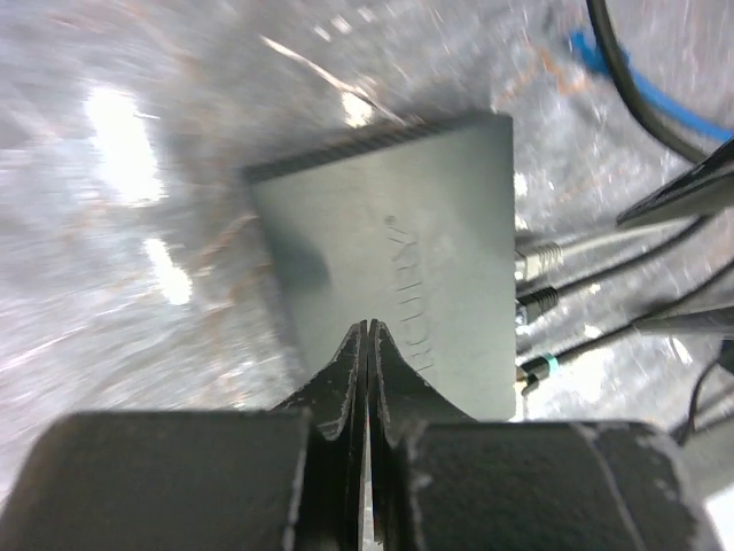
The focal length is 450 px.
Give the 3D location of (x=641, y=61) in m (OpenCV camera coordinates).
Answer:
(0.125, -0.100, 0.207)

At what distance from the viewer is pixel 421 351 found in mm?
201

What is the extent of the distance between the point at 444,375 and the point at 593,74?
153mm

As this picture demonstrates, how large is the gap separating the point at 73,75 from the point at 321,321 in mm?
115

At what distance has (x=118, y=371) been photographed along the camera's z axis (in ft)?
0.599

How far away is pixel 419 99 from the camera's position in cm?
17.8

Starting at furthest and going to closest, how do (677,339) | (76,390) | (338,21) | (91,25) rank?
(677,339) → (76,390) → (338,21) → (91,25)

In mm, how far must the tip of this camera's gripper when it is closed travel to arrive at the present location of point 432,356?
64

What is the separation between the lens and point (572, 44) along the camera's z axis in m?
0.191

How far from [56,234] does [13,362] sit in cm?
5.4

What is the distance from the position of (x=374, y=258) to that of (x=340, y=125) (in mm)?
53

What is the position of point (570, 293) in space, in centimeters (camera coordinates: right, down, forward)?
(11.1, 0.9, 25.3)

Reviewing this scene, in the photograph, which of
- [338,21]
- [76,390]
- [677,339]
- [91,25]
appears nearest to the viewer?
[91,25]

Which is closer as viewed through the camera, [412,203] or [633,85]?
[412,203]

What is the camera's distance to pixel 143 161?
154mm

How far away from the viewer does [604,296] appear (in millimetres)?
267

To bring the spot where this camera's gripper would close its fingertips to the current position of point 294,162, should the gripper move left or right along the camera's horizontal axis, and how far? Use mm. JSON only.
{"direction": "left", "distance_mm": 28}

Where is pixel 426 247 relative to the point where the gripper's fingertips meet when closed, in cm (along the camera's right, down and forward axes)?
(2.2, -3.0, 3.0)

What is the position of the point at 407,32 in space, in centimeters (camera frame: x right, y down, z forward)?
(1.3, -9.1, 16.6)

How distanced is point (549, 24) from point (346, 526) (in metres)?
0.199

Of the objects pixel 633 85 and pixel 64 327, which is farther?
pixel 633 85

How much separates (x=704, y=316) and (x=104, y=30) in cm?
21.3

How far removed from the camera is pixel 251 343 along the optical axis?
0.651 feet

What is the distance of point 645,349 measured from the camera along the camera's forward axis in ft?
1.002

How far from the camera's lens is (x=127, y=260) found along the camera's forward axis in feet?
0.544

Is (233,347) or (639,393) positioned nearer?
(233,347)

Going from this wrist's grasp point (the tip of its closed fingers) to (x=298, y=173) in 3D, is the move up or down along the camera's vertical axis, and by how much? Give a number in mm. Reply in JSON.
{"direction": "up", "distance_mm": 53}
